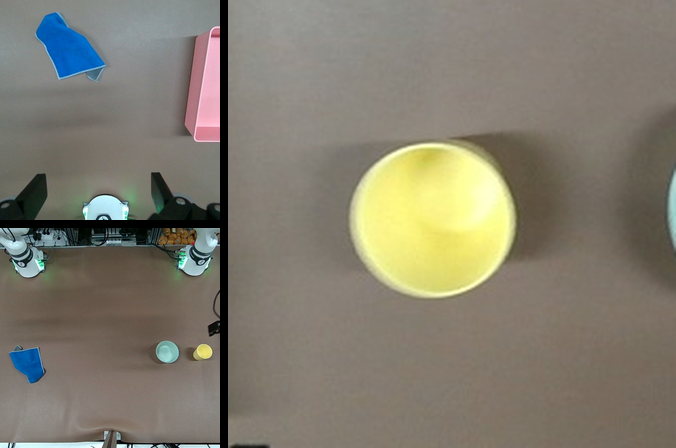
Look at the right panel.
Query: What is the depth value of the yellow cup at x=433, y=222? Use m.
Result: Depth: 0.480 metres.
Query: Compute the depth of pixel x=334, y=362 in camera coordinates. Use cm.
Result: Maybe 51.6 centimetres.
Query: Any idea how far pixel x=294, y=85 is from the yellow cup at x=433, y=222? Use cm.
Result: My estimate is 11.0 centimetres.
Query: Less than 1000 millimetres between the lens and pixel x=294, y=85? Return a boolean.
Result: True
